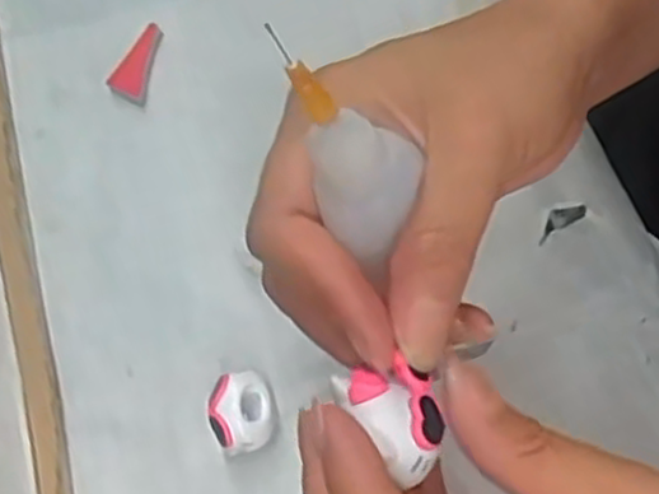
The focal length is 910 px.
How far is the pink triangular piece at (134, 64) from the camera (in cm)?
37.2
